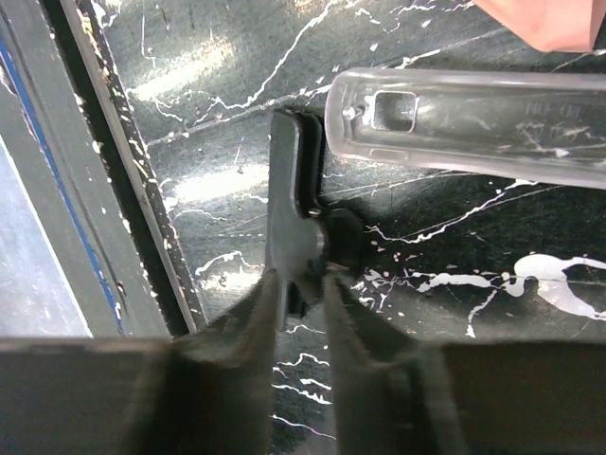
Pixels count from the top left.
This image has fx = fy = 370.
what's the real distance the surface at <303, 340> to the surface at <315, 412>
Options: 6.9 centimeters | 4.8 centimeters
4.8 centimeters
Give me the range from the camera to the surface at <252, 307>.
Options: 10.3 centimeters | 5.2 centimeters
10.3 centimeters
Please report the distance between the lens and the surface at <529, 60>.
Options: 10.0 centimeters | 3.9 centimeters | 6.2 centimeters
10.0 centimeters
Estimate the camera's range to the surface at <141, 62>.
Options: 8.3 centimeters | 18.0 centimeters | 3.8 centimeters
18.0 centimeters
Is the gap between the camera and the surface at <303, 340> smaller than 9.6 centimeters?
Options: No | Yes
No
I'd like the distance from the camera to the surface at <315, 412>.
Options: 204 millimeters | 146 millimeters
204 millimeters
